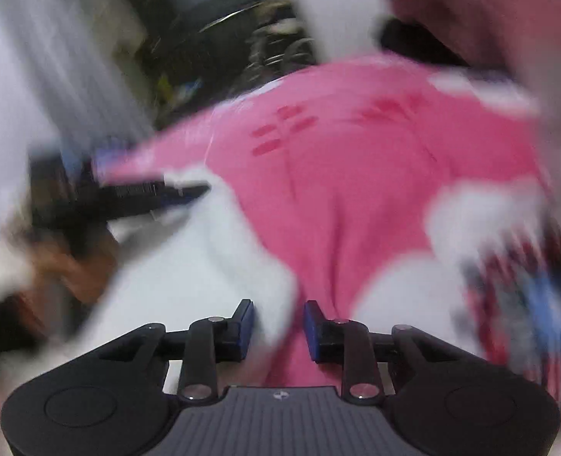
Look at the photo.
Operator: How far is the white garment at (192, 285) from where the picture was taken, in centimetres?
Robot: Maybe 17 cm.
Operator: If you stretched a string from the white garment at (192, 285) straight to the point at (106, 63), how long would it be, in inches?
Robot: I'd say 64 in.
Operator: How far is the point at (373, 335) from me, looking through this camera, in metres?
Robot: The point at (373, 335) sits about 0.09 m away.
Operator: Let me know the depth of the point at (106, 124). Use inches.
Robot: It's about 53 in away.
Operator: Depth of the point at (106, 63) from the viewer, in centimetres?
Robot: Estimated at 116 cm.
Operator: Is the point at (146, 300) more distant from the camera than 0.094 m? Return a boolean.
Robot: True
